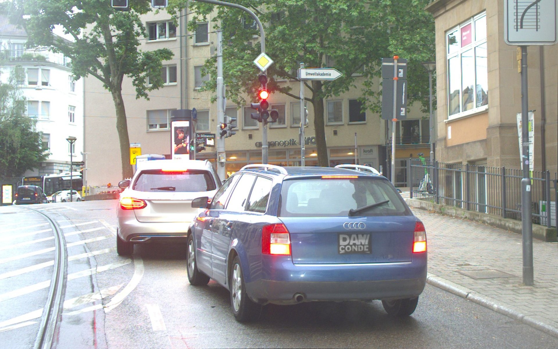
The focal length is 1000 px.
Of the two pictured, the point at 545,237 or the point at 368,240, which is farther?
the point at 545,237

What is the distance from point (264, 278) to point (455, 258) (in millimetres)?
6277

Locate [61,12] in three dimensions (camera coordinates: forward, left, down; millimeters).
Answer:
(51871, 11235, -8177)

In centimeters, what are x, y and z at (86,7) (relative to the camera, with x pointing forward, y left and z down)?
(5894, 1126, -962)

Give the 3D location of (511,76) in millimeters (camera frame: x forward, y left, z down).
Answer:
(20864, -4899, -1976)

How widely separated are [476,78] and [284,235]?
17.0m

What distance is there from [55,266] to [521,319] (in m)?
6.97

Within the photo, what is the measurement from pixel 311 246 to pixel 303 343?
819 millimetres

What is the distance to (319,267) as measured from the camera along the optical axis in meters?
8.52

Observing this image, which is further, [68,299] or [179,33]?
[179,33]

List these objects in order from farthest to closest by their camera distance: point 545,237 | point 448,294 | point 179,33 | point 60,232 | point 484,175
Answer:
point 179,33 → point 484,175 → point 60,232 → point 545,237 → point 448,294

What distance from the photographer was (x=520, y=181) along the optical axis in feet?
67.6

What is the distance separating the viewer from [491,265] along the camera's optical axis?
13499mm

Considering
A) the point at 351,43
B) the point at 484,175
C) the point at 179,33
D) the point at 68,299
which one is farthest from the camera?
the point at 179,33

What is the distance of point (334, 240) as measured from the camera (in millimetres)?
8500

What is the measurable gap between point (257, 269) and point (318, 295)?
27.6 inches

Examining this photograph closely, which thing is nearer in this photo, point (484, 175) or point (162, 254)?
point (162, 254)

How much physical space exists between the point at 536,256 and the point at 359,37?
36.2 m

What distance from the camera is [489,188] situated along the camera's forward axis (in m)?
22.6

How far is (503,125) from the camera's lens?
21122 millimetres

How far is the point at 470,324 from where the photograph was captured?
9324 mm

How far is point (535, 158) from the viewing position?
65.9 ft

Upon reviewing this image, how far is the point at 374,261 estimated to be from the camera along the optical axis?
8.58m
